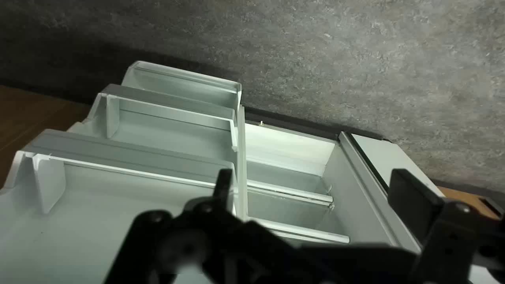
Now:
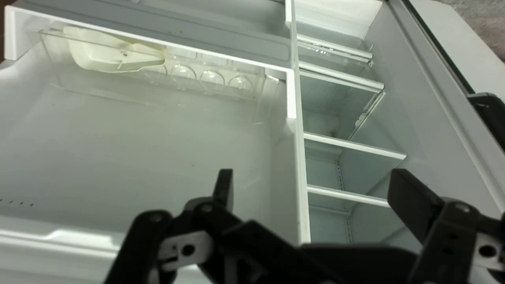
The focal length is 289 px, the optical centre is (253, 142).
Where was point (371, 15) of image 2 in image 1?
[325, 155]
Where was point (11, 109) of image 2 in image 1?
out of view
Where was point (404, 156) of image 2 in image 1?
out of view
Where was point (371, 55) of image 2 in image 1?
[331, 198]
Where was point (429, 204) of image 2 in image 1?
on the gripper
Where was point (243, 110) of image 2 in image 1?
out of view
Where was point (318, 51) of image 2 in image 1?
[277, 197]
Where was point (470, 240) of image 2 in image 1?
on the gripper
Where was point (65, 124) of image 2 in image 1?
out of view
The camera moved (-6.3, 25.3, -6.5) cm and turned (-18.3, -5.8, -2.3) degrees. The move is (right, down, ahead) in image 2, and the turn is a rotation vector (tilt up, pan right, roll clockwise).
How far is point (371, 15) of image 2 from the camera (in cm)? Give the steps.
Same point in image 1: (325, 155)
Lens distortion: small
With the camera's turn undone = (325, 155) rotated by (18.3, 5.8, 2.3) degrees = (362, 63)
Parallax in y = 63 - 15 = 48 px
Pixels from centre = 63 - 142 = -79 px
Depth = (focal length * move down - pixels from centre * move ahead) / parallax = (289 * 25.3 - (-79) * (-6.5)) / 48 = (7311.7 - 513.5) / 48 = 6798.2 / 48 = 141.6 cm
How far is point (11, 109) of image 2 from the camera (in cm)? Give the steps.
Same point in image 1: out of view, so can't triangulate
Depth: about 42.2 cm
